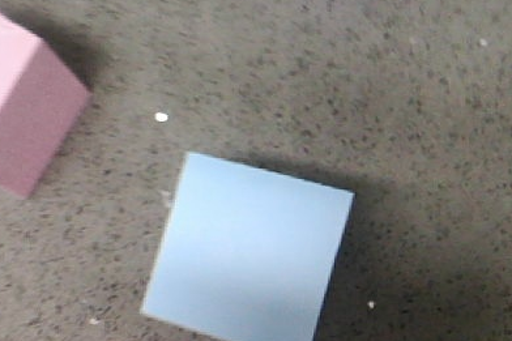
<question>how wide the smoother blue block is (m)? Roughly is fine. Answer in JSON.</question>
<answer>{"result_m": 0.06}</answer>
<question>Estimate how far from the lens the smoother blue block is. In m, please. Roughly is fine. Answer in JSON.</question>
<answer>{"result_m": 0.22}</answer>
